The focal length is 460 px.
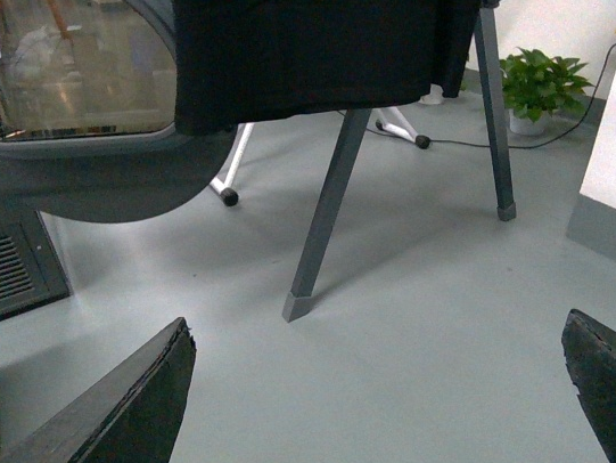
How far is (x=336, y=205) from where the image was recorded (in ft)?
2.56

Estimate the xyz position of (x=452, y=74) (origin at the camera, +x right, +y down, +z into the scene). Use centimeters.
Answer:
(21.0, -22.7, 64.2)

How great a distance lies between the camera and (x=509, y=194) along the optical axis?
3.791 feet

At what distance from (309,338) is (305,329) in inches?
1.01

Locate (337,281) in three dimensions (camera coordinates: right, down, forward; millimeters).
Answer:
(67, 111, 1023)

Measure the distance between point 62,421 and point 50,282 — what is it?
1.02m

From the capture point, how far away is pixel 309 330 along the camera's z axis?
890 mm

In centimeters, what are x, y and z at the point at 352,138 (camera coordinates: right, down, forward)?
(7.1, -14.8, 71.8)

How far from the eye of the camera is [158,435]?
0.09 metres

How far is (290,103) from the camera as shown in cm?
59.6

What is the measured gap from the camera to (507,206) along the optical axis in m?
1.19

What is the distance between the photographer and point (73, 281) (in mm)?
1029

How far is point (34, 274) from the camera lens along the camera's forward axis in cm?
93.9

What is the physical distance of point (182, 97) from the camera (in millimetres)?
540
